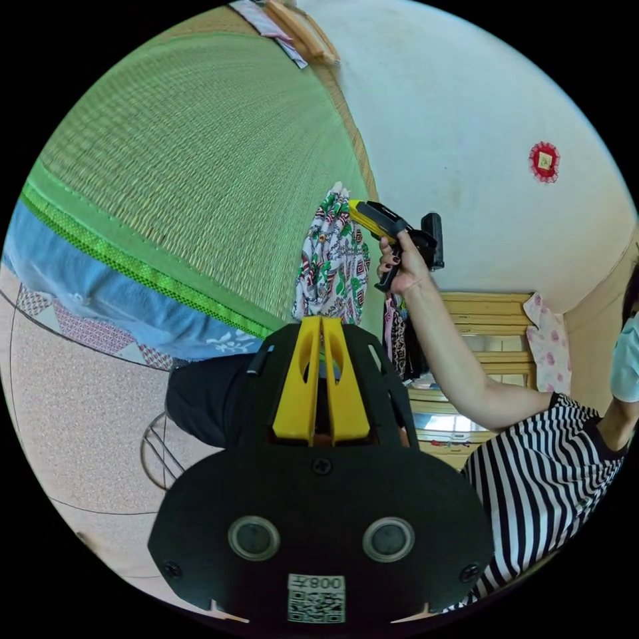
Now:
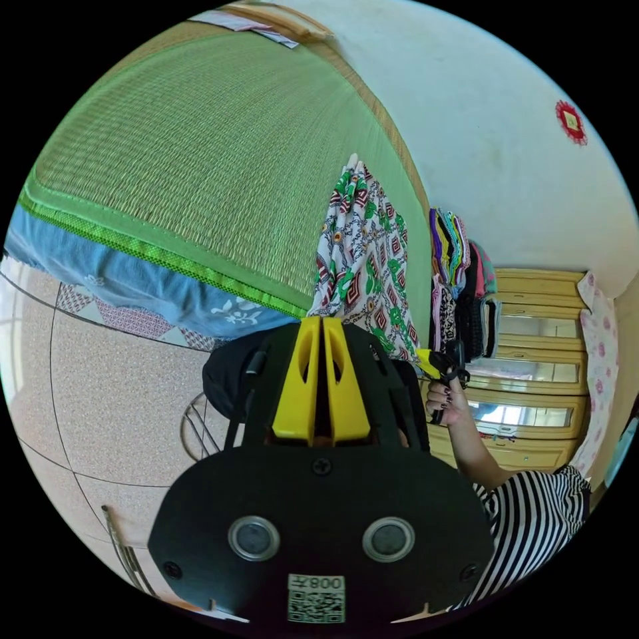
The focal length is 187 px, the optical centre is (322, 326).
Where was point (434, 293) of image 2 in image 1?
[387, 316]
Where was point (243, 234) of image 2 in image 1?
[248, 270]
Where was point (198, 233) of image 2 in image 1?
[211, 267]
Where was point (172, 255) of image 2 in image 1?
[186, 289]
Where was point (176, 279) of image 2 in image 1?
[182, 311]
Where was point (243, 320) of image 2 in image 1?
[234, 349]
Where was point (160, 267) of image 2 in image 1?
[167, 298]
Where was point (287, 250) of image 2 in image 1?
[281, 286]
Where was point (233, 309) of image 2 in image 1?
[229, 340]
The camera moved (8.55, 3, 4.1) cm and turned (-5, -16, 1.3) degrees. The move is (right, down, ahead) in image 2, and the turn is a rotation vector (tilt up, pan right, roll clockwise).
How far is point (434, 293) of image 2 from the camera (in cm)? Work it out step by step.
Same point in image 1: (387, 316)
Lens distortion: too large to triangulate
Depth ≈ 132.5 cm
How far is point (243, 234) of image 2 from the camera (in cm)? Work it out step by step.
Same point in image 1: (248, 270)
Lens distortion: too large to triangulate
Depth ≈ 26.4 cm
